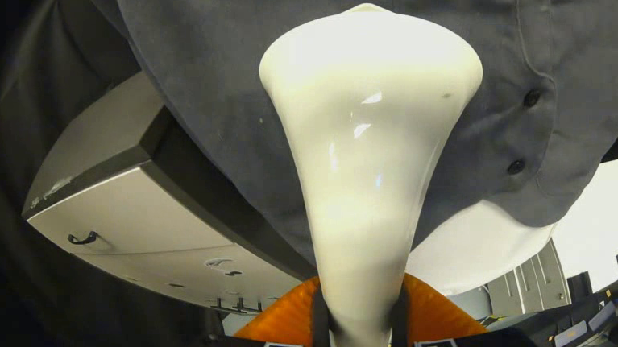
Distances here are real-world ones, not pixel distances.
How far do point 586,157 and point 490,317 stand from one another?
3.544 ft

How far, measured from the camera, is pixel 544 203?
0.200m

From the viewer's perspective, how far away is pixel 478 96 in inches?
5.13

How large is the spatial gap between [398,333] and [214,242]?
252mm

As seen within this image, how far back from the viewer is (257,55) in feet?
0.389

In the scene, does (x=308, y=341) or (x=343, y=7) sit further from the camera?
(x=343, y=7)

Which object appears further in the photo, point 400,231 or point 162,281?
point 162,281

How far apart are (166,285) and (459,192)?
0.643m

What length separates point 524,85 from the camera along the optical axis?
0.381 ft

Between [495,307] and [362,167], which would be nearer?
[362,167]

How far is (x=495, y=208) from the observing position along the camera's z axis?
220 millimetres

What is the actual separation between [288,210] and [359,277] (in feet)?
0.326

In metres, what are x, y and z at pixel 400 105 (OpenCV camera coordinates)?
(0.035, -0.031, 0.096)

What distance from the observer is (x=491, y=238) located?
24.9 centimetres

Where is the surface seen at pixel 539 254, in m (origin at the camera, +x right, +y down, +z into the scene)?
(0.584, 0.253, 0.461)

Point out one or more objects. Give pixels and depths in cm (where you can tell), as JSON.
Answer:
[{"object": "bright white wall", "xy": [611, 216]}, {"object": "cluttered desk", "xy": [604, 329]}, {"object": "white garment steamer", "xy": [365, 136], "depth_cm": 9.9}, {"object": "pale cabinet", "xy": [137, 216], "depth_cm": 22.3}]

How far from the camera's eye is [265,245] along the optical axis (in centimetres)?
32.1

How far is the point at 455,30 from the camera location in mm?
103
